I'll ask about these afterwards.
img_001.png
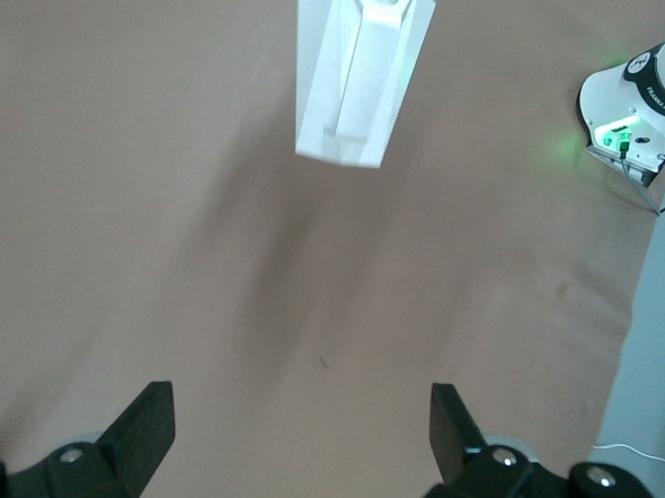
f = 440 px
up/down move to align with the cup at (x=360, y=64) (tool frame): 17.7cm up
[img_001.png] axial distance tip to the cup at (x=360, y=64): 16.4cm
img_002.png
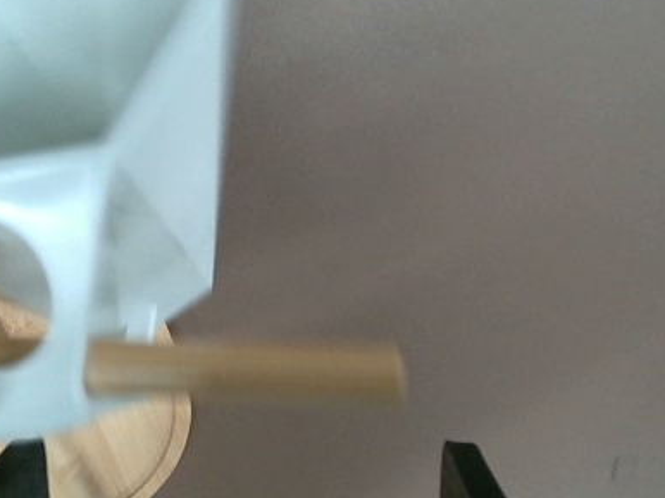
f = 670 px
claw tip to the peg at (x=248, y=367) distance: 6.3cm
